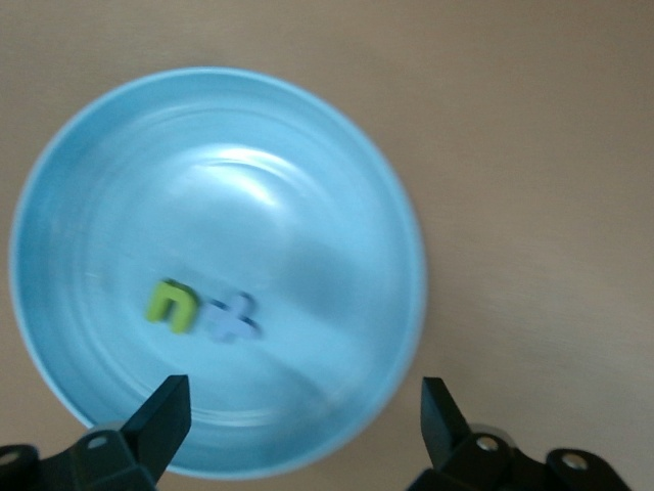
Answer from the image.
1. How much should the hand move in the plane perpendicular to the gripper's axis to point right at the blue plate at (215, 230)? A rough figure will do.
5 centimeters left, 7 centimeters up
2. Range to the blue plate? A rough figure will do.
21 centimeters
